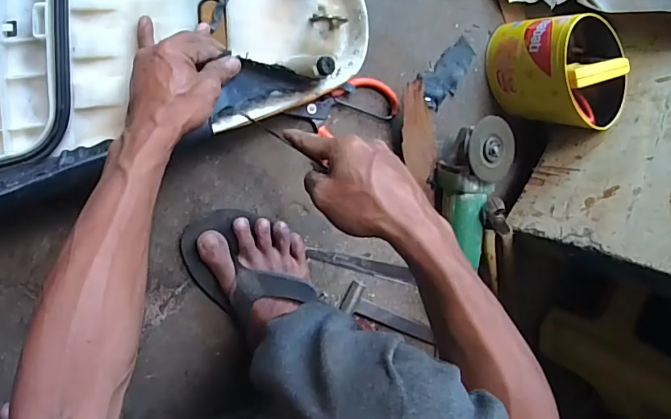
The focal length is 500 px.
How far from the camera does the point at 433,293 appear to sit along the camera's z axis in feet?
1.195

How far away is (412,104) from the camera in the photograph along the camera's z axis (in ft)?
1.950

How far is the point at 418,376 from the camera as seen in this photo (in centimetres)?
22.4

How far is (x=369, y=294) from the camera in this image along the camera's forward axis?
0.648 m

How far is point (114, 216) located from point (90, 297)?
6.5cm

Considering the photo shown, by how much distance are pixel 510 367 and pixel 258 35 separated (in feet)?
1.281

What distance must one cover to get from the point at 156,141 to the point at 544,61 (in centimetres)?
47.8

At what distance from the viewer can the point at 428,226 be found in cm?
36.2

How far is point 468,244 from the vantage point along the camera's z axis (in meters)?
0.635

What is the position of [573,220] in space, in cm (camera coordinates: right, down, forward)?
(30.0, 0.7, 56.8)

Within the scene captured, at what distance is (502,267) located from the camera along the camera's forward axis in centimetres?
69.7

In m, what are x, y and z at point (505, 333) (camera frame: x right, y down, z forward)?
(0.133, 0.089, 0.353)

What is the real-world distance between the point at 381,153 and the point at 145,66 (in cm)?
21.0

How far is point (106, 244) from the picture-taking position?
317 mm

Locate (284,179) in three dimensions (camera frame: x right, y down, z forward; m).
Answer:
(-0.059, -0.036, 0.579)

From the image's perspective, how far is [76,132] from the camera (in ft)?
1.378

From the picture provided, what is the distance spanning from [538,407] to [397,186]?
0.202 m
